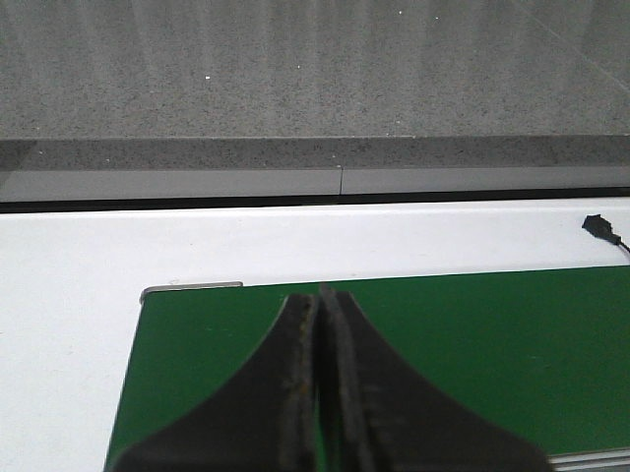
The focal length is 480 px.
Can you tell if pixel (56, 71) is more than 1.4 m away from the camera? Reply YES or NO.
NO
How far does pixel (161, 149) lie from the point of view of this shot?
Its depth is about 0.519 m.
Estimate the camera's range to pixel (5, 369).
Roughly 0.401 m from the viewpoint.
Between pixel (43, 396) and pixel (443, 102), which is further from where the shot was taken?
That would be pixel (443, 102).
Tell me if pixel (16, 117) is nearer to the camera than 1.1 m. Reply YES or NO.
YES
